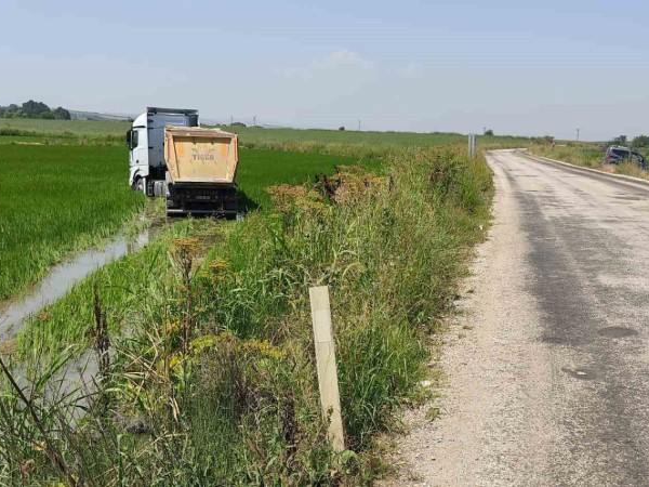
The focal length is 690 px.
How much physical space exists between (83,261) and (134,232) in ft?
11.1

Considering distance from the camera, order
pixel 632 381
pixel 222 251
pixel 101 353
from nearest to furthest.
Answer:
pixel 101 353 < pixel 632 381 < pixel 222 251

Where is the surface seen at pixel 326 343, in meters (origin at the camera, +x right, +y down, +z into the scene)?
(0.01, 0.62, 4.27)

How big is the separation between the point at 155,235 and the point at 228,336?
1120 cm

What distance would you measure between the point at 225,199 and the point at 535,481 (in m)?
14.8

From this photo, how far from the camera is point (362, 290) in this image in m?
6.73

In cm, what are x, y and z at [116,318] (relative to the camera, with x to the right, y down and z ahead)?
(-231, 83, 762)

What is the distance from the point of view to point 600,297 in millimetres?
8874

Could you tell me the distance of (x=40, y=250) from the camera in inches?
474

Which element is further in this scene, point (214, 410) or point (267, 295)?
point (267, 295)

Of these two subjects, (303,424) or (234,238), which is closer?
(303,424)

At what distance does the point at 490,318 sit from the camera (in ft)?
26.2

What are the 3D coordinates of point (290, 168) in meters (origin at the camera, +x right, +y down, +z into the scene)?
(-1.66, -3.65, 33.53)

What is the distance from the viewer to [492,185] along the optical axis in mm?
26345

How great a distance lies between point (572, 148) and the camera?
66.3 m

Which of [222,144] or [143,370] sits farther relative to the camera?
[222,144]

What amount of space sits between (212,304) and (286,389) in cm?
133

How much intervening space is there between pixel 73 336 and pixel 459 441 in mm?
4446

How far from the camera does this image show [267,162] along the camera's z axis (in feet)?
124

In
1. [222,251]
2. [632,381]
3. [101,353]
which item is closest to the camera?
[101,353]

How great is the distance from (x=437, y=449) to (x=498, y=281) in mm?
5501

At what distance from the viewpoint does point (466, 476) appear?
14.4 ft

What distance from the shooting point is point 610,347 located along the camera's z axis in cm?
688
